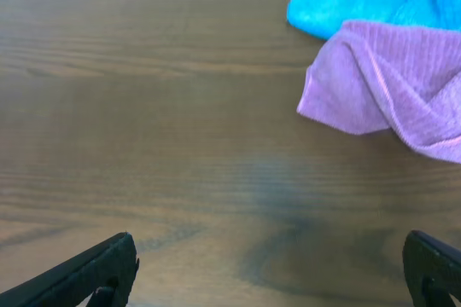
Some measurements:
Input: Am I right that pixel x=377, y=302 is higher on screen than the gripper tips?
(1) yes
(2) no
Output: (2) no
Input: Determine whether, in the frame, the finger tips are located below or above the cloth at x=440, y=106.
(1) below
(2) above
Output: (1) below
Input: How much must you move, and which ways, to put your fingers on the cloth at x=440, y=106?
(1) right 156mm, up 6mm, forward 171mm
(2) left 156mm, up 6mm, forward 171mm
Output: (1) right 156mm, up 6mm, forward 171mm
